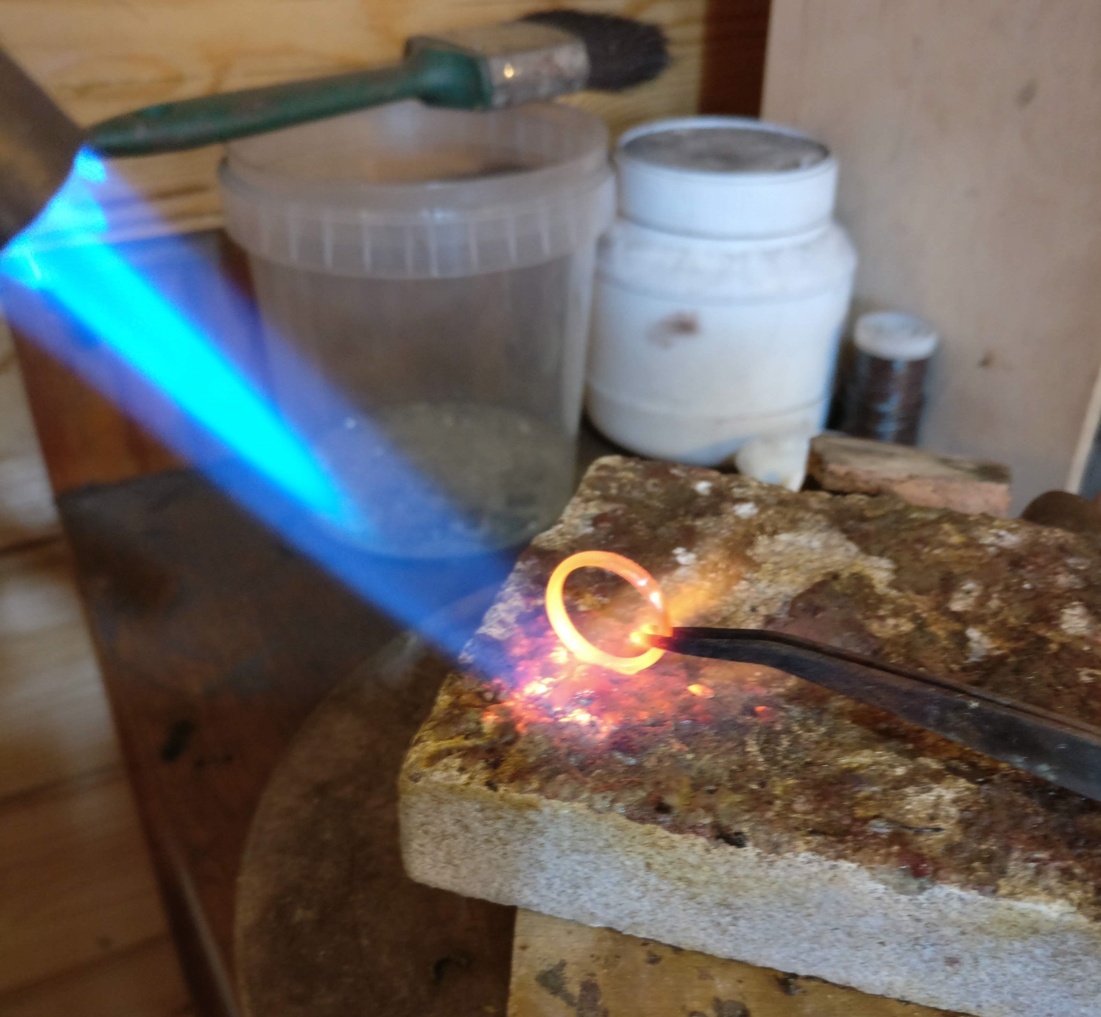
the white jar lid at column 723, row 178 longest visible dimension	7.8 centimeters.
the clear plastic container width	11.5 centimeters.
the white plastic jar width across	9.1 centimeters.
